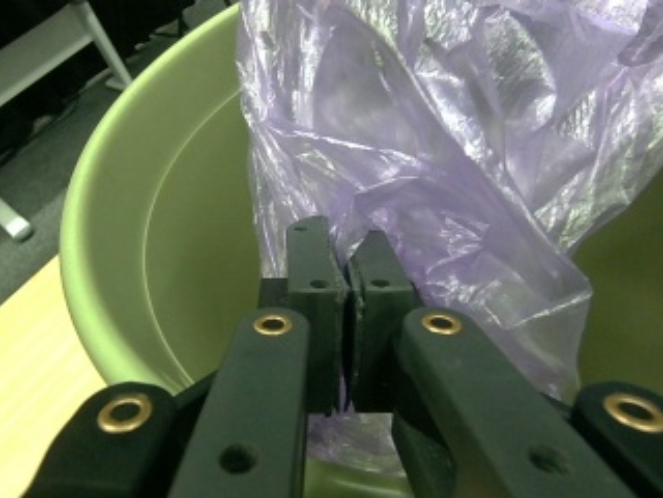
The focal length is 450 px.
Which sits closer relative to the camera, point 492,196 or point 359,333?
point 359,333

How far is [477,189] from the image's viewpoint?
10.3cm

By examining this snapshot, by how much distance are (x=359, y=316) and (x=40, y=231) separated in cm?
169.2

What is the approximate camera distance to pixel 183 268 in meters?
0.176

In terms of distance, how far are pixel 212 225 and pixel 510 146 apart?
13.4cm

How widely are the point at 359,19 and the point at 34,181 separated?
1915 millimetres

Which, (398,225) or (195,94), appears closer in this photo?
(398,225)

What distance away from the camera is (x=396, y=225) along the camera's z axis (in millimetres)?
100

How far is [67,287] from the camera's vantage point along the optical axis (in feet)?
0.354

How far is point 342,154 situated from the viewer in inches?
4.19

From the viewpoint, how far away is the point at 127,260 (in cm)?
14.0

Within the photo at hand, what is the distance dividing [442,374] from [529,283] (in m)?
0.045

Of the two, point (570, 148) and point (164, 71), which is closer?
point (570, 148)

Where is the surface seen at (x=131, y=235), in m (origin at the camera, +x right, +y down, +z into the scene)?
(-0.068, -0.005, 0.148)

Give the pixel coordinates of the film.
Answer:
[436,156]

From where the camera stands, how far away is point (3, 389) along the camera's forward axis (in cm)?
32.5

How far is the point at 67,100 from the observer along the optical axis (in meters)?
1.930

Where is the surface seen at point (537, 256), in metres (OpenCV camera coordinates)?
(0.044, 0.002, 0.099)
